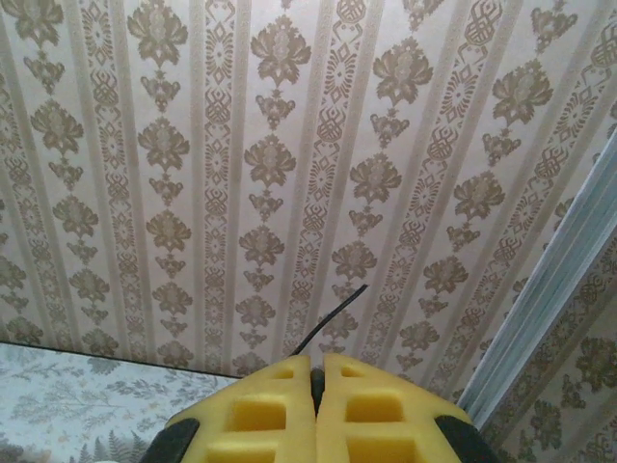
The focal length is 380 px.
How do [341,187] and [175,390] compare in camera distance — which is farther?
[175,390]

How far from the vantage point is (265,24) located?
16.27 inches

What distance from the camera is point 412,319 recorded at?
0.62 m

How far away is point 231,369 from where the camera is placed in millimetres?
714

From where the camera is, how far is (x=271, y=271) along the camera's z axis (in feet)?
1.94

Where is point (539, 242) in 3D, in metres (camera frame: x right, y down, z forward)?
(0.326, 0.016, 0.533)

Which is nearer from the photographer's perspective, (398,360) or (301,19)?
(301,19)

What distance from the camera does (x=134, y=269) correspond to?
605mm

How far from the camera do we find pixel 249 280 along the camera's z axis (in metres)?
0.60

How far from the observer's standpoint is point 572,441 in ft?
1.57

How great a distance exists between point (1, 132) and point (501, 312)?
30.50 inches

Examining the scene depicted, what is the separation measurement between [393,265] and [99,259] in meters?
0.47

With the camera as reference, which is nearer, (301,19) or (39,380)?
(301,19)

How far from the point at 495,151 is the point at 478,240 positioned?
132 mm

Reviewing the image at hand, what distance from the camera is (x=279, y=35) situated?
418 mm

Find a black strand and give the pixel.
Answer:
[330,316]

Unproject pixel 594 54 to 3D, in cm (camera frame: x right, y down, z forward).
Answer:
(30.9, -19.3, 40.7)

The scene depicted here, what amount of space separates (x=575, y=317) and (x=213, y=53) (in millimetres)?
574
